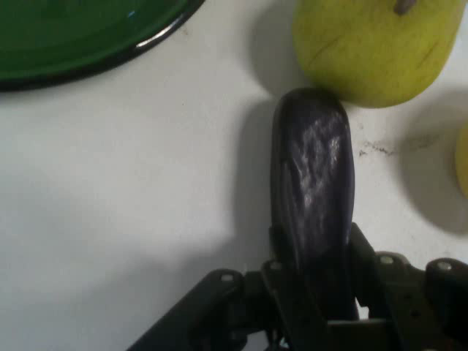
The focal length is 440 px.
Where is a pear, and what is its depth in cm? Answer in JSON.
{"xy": [374, 53], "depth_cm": 17.3}
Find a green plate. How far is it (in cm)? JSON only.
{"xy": [54, 40], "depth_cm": 19.8}
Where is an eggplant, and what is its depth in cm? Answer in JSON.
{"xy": [312, 164], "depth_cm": 18.0}
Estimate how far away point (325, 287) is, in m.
0.165
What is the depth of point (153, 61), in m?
0.213
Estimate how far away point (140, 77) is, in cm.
21.1
